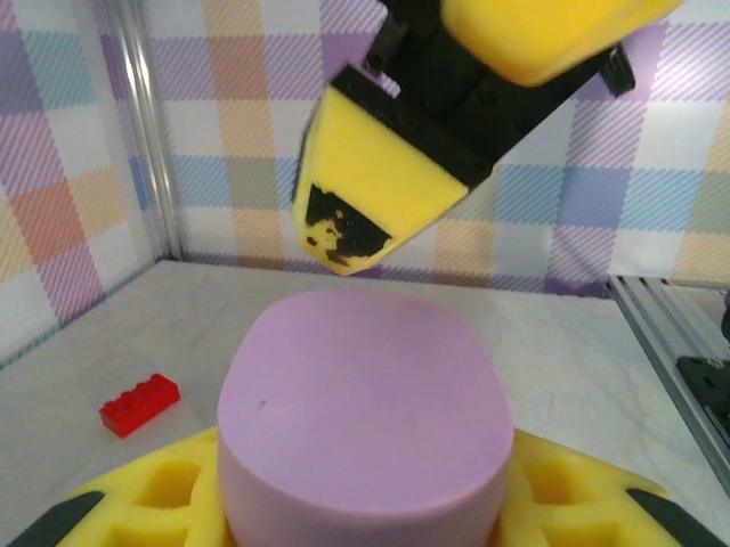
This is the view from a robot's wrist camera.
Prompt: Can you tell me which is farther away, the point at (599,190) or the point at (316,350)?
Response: the point at (599,190)

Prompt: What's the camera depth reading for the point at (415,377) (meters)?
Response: 0.06 meters

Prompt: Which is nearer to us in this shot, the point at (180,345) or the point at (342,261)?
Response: the point at (342,261)

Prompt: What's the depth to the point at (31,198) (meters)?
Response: 0.55 meters

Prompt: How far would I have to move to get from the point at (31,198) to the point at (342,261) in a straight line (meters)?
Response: 0.59 meters

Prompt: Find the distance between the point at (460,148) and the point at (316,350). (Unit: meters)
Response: 0.11 meters

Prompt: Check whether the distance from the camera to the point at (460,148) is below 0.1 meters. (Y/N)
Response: N

